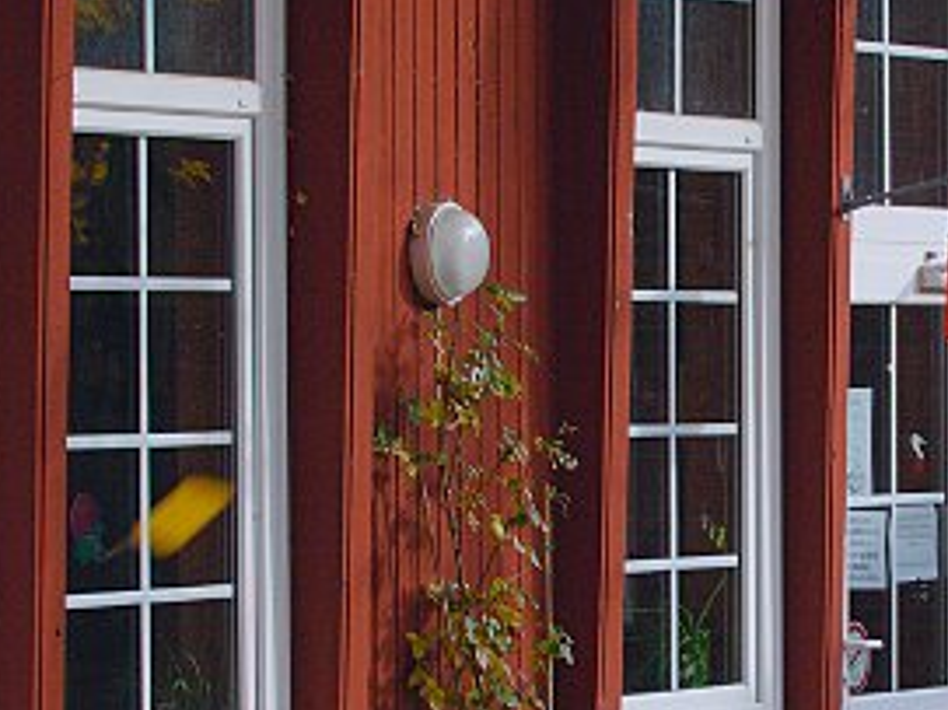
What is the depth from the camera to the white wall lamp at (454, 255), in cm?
1078.1
